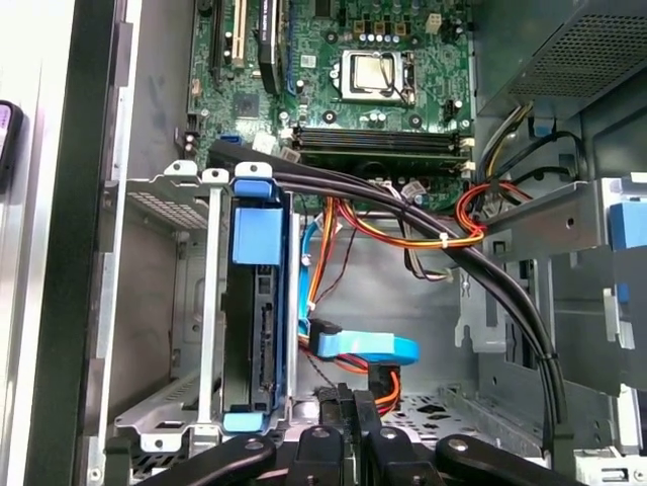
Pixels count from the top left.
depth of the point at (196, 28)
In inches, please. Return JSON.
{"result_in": 13.7}
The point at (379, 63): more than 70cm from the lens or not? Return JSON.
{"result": false}
